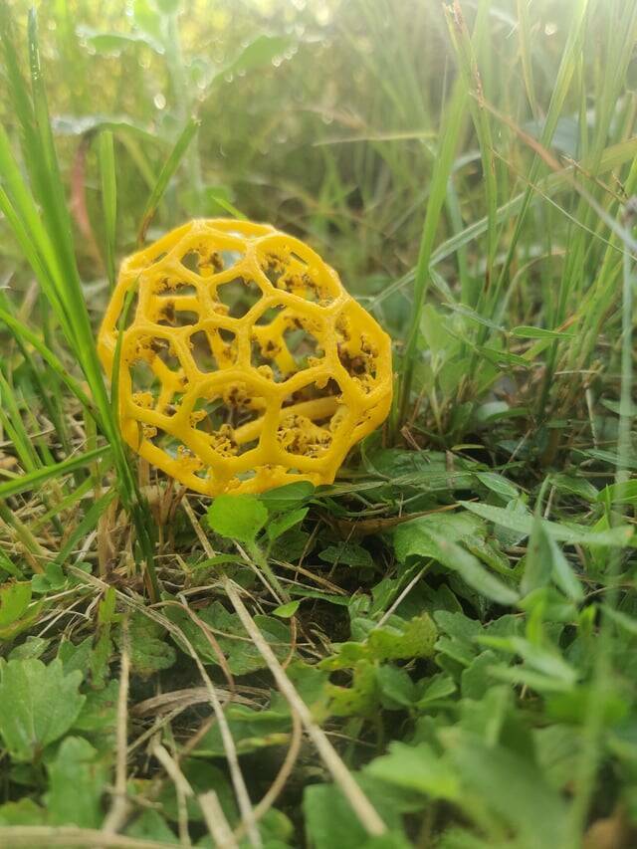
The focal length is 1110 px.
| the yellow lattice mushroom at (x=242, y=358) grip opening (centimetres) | 8 |
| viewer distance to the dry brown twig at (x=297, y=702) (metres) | 0.25 |
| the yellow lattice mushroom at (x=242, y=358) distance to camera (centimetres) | 30 |
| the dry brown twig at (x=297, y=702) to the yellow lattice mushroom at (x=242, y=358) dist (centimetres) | 9 |
